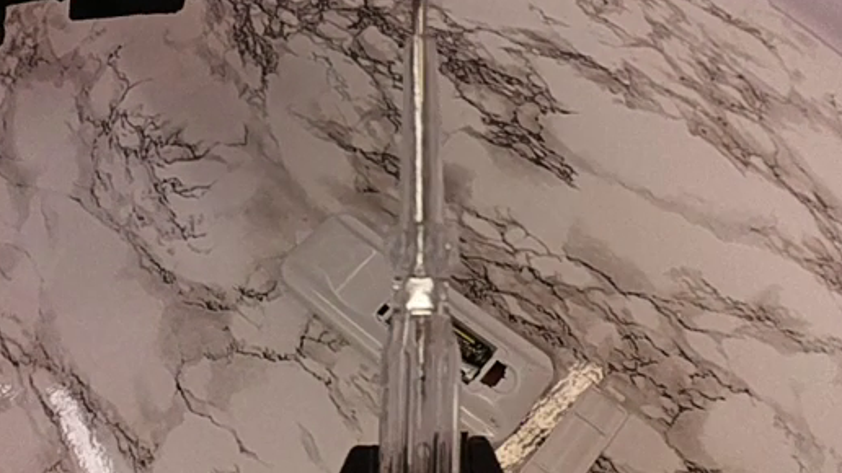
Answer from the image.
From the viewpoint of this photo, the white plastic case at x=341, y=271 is 0.255 m away.
